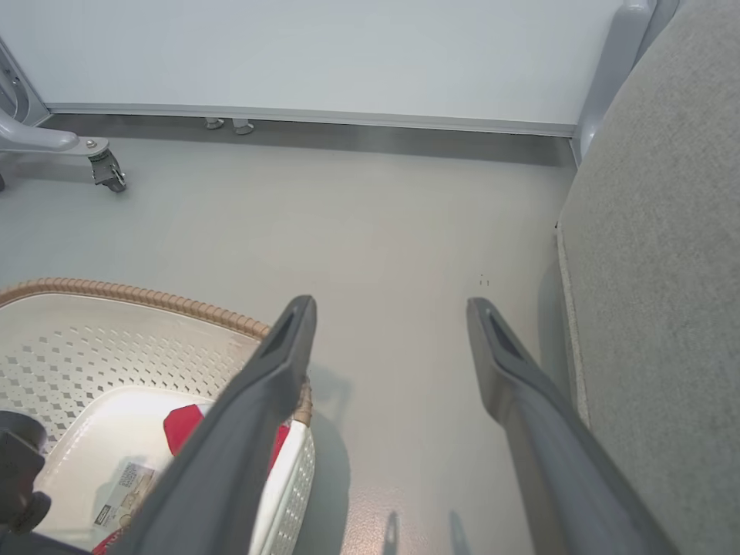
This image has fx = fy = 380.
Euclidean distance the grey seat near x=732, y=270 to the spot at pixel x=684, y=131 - 9 centimetres
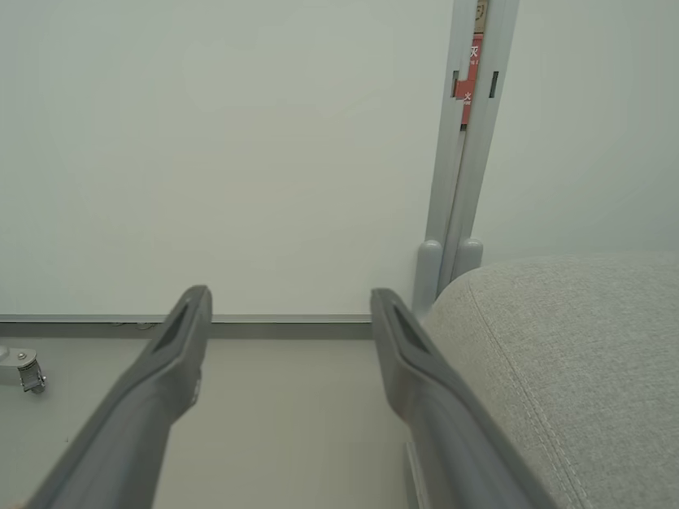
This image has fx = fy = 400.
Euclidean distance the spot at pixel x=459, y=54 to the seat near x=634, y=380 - 48 centimetres
